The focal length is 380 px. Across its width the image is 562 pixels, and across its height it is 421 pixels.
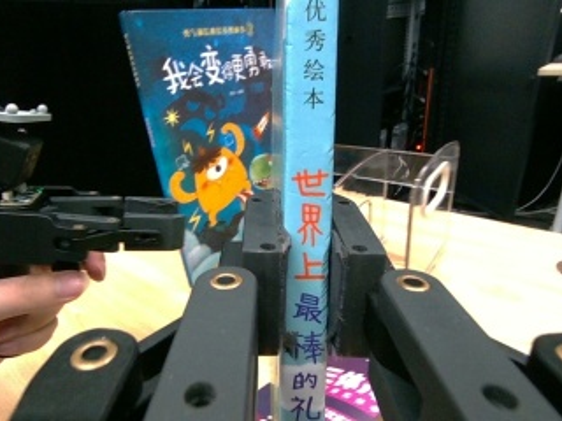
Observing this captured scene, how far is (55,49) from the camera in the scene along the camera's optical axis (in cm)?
93.4

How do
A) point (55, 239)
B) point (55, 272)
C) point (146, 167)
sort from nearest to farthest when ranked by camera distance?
point (55, 239) → point (55, 272) → point (146, 167)

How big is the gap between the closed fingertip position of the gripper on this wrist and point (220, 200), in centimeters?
34.9

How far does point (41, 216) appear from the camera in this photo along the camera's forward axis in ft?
0.662

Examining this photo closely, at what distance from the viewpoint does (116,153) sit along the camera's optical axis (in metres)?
1.115

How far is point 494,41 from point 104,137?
154.0cm

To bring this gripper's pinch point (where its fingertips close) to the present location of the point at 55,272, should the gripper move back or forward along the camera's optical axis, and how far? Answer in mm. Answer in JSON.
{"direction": "forward", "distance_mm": 114}

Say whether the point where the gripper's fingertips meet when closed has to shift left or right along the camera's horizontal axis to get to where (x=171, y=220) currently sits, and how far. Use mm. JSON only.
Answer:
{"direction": "left", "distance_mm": 75}

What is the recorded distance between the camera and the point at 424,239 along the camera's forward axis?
379 millimetres

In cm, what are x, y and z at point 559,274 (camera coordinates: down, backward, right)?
(7.1, -43.0, 30.6)

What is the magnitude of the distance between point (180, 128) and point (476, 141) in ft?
5.605

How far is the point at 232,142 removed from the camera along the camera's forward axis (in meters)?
0.456

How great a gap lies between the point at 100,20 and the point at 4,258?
1013 millimetres

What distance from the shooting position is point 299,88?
0.081 meters

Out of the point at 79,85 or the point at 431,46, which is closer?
the point at 79,85

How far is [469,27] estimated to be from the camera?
67.45 inches

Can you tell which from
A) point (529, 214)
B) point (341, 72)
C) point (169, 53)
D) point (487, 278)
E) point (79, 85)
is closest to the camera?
point (169, 53)

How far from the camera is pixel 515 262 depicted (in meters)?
0.456

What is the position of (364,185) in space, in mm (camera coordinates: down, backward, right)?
(-29, -446, 96)

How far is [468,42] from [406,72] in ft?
0.992

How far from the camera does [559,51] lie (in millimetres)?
1418

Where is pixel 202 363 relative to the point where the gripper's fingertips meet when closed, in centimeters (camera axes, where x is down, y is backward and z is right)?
(1.3, 5.9, -1.5)

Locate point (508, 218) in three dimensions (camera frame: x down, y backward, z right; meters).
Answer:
(0.033, -1.632, 0.951)

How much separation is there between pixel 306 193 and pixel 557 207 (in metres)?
1.951

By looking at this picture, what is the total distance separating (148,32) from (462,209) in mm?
1960

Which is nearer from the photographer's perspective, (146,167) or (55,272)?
(55,272)

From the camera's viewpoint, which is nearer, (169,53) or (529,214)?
(169,53)
